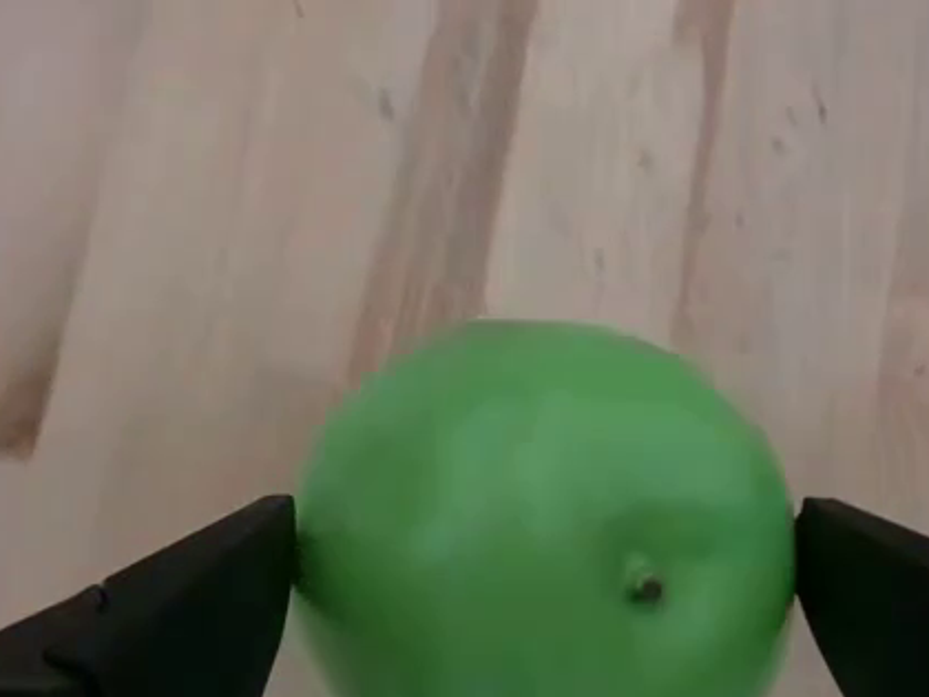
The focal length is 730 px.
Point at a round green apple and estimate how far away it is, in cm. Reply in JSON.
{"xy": [547, 507], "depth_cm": 8.7}
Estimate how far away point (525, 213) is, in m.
0.162
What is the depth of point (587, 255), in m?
0.161
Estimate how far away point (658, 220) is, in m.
0.162
